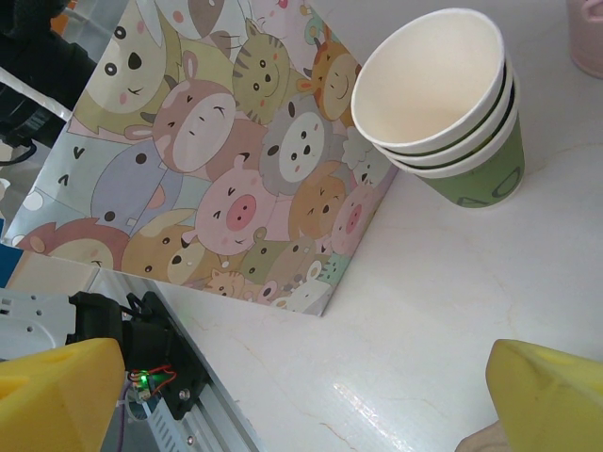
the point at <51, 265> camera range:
68 cm
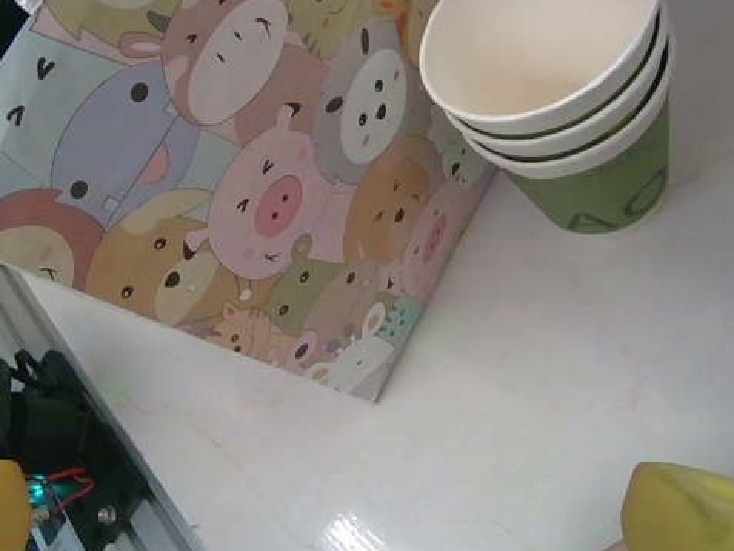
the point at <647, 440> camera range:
29 cm
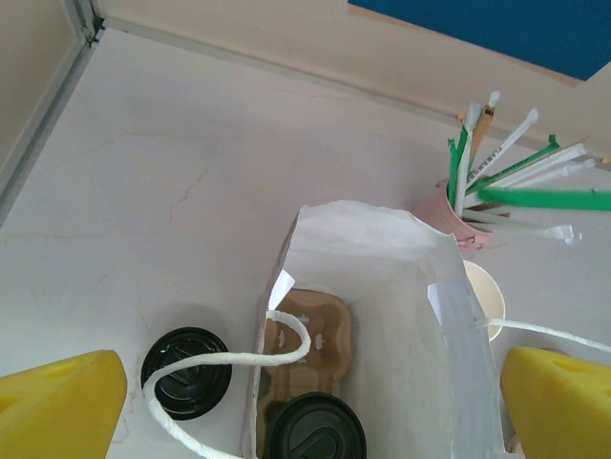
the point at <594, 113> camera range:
67 cm
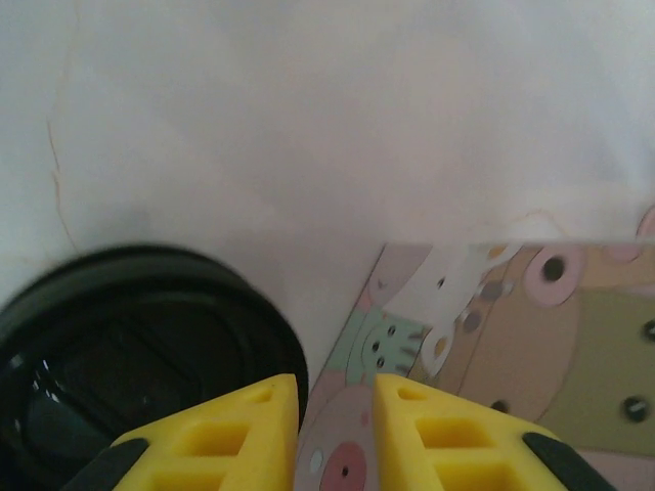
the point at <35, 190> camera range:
13 cm
